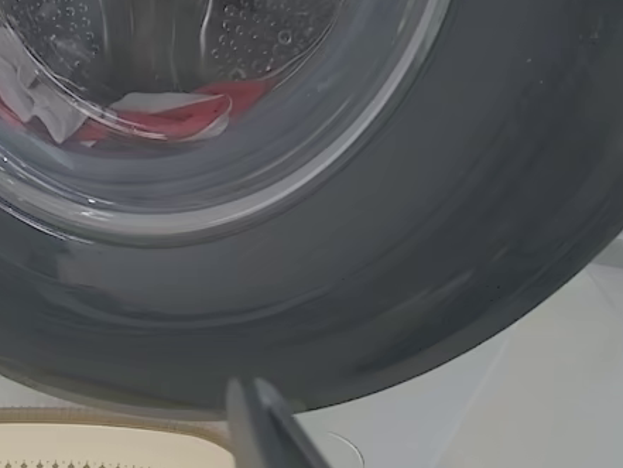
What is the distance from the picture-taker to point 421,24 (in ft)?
1.127

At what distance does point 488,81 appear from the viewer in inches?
13.27

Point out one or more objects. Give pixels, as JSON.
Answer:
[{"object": "door", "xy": [215, 297]}]

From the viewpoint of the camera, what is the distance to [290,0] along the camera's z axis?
36.0cm

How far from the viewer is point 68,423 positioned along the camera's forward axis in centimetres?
42.3

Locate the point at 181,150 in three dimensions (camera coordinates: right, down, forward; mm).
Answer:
(-69, -46, 374)

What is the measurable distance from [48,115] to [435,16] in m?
0.192

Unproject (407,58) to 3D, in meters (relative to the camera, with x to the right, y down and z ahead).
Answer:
(0.040, -0.078, 0.346)

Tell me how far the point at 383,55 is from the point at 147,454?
27.8cm

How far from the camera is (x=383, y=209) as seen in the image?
356 mm

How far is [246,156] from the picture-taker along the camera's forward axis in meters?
0.374

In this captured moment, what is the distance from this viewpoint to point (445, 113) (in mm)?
345

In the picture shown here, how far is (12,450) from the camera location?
41.9 cm
